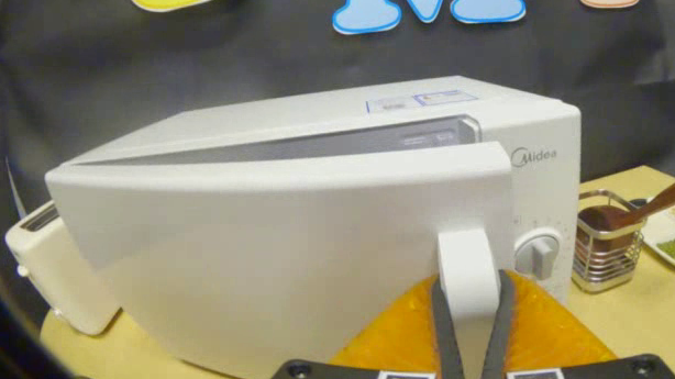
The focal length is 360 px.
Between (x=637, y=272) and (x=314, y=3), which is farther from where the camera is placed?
(x=314, y=3)

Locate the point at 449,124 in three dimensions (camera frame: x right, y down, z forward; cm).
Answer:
(7.3, -4.8, 21.8)

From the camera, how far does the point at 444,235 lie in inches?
6.05

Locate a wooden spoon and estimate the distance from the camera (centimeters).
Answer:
(666,198), 21.4 centimeters

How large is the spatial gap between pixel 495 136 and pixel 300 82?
0.451m

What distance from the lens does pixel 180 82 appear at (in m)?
0.578

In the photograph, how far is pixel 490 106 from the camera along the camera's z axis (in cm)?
22.4

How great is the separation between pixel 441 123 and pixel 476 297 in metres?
0.138

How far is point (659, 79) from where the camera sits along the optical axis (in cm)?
49.6

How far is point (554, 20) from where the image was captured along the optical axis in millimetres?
502

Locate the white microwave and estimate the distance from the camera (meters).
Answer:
(533, 155), 0.199 meters

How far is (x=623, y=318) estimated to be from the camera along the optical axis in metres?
0.270

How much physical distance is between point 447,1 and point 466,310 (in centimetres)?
59.5

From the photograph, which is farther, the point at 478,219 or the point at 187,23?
the point at 187,23

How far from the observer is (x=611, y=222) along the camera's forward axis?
28.4 cm

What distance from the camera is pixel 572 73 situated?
53.0cm

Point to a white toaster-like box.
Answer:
(50, 258)

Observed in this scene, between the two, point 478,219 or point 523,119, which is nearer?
point 478,219

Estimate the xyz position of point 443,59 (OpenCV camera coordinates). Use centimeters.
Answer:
(17.8, -25.6, 55.1)

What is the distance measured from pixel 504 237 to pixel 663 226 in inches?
17.08
